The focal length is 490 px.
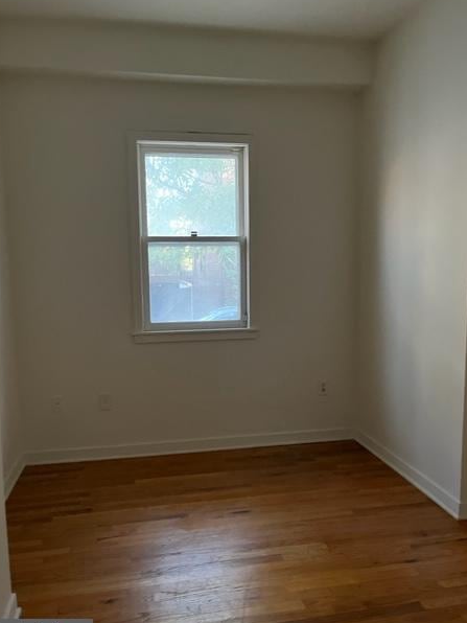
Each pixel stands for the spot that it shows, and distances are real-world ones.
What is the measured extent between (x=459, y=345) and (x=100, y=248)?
93.9 inches

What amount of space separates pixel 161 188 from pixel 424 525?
272 centimetres

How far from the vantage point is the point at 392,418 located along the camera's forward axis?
336 cm

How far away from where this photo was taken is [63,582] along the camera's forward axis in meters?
2.14

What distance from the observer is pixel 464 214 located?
8.37 feet

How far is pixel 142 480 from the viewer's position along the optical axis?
318 centimetres

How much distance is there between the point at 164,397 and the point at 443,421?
191 cm

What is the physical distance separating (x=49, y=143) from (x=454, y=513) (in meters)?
3.40

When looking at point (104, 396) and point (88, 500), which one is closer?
point (88, 500)

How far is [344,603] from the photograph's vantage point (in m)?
1.99

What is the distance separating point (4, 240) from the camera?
3254 millimetres

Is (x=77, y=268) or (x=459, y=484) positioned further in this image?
(x=77, y=268)

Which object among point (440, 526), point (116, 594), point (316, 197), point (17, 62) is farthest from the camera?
point (316, 197)

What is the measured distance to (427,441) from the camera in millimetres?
2936

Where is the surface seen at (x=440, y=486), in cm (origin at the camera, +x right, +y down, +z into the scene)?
(121, 102, 281)

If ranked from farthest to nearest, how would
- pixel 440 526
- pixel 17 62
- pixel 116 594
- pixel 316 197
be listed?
pixel 316 197 → pixel 17 62 → pixel 440 526 → pixel 116 594

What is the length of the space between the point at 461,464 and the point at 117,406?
2.28m

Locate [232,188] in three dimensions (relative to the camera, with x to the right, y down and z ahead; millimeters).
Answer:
(-8, -910, 3620)

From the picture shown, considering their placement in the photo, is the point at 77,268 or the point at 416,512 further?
the point at 77,268

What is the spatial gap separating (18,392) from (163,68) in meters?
2.40

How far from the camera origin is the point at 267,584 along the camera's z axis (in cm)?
210

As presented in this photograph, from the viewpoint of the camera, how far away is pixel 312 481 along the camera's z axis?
314 cm

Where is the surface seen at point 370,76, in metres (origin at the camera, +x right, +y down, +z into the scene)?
(0.97, -1.66, 3.47)
